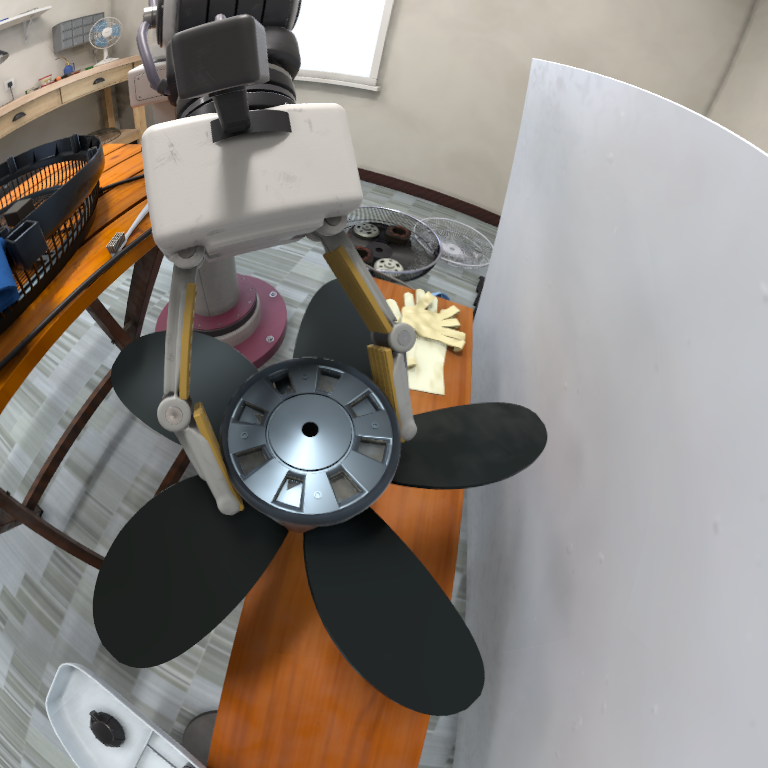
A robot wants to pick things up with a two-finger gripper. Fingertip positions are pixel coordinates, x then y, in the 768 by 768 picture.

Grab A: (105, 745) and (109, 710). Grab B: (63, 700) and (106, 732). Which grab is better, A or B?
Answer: A

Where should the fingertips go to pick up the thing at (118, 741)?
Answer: [[90, 703], [127, 751]]

